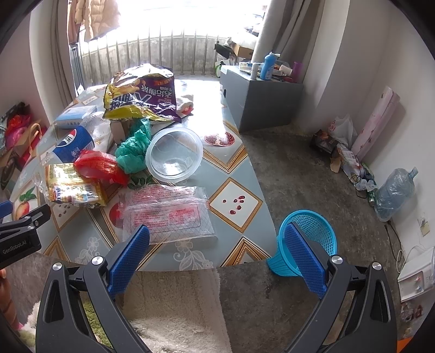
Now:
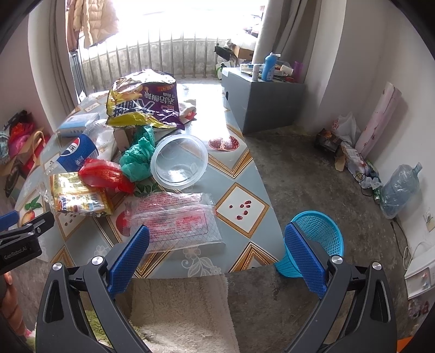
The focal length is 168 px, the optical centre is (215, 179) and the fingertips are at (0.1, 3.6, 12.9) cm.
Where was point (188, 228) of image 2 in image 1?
[181, 221]
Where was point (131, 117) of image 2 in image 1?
[128, 109]
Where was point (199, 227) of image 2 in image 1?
[192, 220]
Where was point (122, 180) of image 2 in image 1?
[117, 172]
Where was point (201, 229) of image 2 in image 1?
[194, 222]
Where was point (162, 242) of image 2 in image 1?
[155, 234]
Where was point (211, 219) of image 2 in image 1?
[204, 213]
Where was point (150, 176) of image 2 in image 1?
[145, 168]
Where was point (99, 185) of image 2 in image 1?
[94, 177]
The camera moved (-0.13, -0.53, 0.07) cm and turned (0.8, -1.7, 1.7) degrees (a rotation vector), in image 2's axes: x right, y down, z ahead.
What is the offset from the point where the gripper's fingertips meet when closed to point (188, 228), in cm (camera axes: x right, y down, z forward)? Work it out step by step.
Same point in image 1: (181, 221)
Lens distortion: small
Without the rotation = (181, 221) rotated by (-0.8, 1.7, -1.7) degrees = (187, 224)
Disparity in y = 224 - 228 = -4 px, too small to triangulate
Depth by eye ≈ 20.8 cm
Right of the camera ≈ -3.5 cm
Down from the camera ≈ 6.3 cm
From the fingertips = (right, down, depth) - fingertips = (-3.5, 6.3, 20.8) - (0.1, 3.6, 12.9) = (-3.6, 2.7, 7.9) cm
Is that point where the fingertips would close? no
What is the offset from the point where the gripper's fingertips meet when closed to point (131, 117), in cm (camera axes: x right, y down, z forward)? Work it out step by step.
Same point in image 1: (128, 109)
Lens distortion: too large to triangulate
Depth by eye ≈ 26.0 cm
Right of the camera ≈ -15.0 cm
Down from the camera ≈ -11.3 cm
From the fingertips = (right, down, depth) - fingertips = (-15.0, -11.3, 26.0) - (0.1, 3.6, 12.9) = (-15.1, -14.9, 13.1) cm
Is that point where the fingertips would close? no
